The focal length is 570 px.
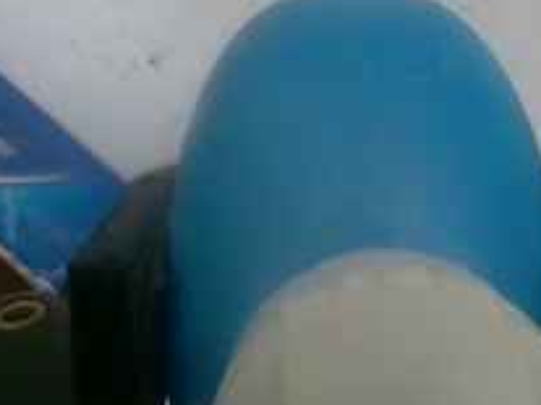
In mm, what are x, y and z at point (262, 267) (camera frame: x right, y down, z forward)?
(-1, 8, 75)

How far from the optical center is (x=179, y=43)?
37.0 cm

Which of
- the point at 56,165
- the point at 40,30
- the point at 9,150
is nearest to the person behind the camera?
the point at 9,150

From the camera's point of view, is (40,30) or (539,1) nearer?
(539,1)

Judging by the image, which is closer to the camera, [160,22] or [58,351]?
[58,351]

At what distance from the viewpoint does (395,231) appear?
0.238ft

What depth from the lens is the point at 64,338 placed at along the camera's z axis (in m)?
0.07

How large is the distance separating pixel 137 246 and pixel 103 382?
0.02 meters

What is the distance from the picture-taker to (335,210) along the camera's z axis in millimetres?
74

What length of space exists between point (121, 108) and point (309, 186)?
1.068 ft

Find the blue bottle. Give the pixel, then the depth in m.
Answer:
[364,176], 0.076 m

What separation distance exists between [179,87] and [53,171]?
0.10m

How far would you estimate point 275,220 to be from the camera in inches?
3.01

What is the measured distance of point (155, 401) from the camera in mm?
85

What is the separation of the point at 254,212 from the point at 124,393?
0.03 metres

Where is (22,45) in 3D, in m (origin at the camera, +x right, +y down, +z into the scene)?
(-0.166, -0.105, 0.380)

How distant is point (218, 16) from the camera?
36.5cm

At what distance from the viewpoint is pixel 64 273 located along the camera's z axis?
0.770 feet
